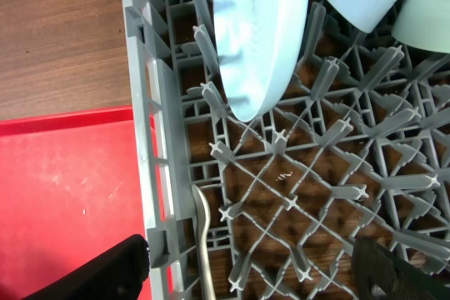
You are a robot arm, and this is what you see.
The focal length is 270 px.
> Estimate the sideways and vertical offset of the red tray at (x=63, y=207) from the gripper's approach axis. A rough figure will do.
left by 22 cm and down by 12 cm
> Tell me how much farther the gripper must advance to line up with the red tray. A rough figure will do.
18 cm
